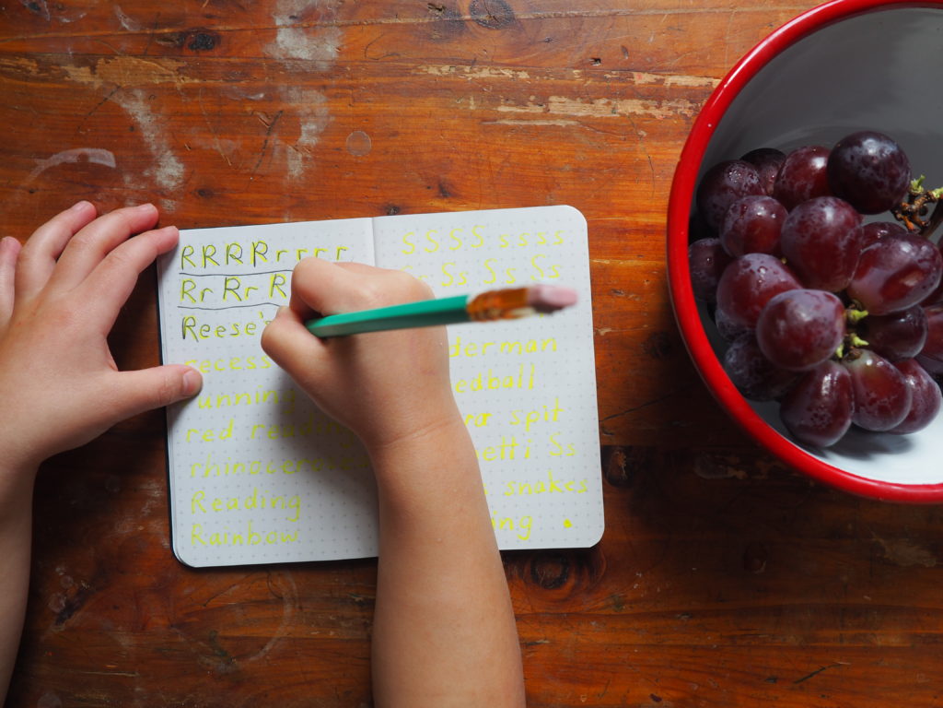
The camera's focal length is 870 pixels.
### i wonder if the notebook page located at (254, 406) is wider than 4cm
Yes.

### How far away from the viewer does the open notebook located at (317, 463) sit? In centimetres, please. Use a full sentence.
Seen from the camera, the open notebook located at (317, 463) lies at a depth of 37.5cm.

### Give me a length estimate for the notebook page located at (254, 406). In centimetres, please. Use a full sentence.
Judging from the image, the notebook page located at (254, 406) is about 14.4cm long.

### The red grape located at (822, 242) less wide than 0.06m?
Yes.

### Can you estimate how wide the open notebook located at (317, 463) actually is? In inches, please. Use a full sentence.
Measured across, the open notebook located at (317, 463) comes to 7.2in.

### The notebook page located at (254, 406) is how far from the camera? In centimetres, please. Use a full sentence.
In this image, the depth of the notebook page located at (254, 406) is roughly 37.5cm.

